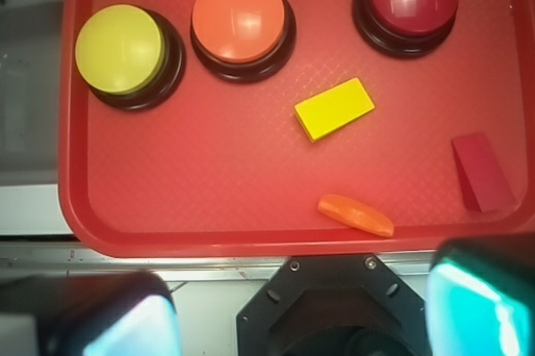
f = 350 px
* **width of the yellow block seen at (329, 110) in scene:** 30mm.
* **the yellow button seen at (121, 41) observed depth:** 253mm.
